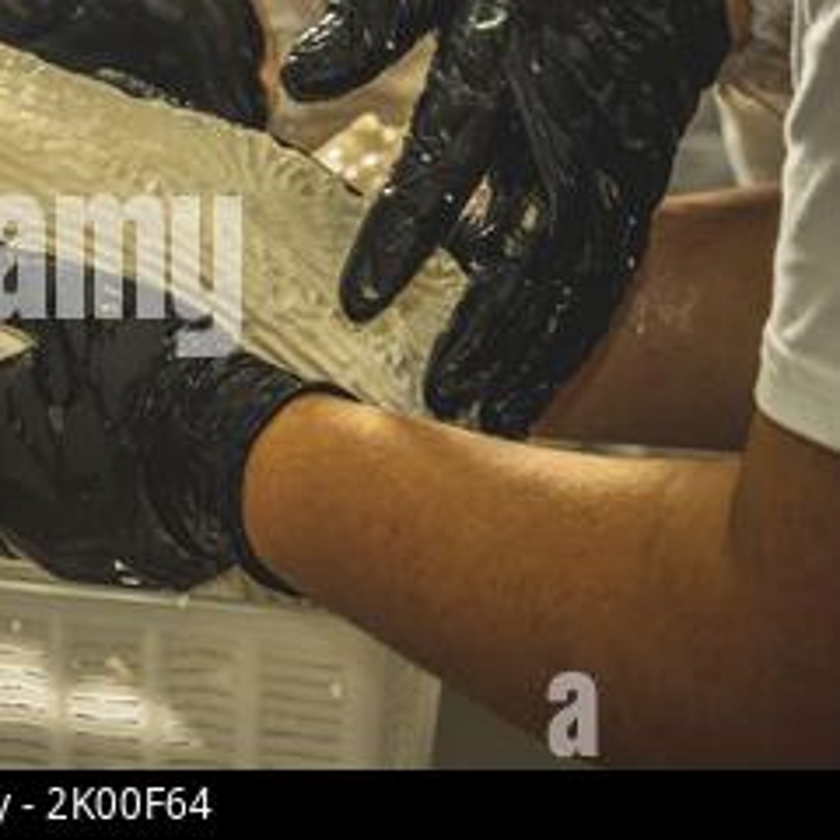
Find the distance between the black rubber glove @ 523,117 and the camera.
1.32 m
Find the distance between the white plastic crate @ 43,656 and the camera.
1.40 m
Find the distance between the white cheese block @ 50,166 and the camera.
1.39 m
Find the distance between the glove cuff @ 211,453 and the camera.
1.33 m
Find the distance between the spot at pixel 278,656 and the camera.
1.39 m
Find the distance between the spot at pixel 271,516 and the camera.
1.32 m
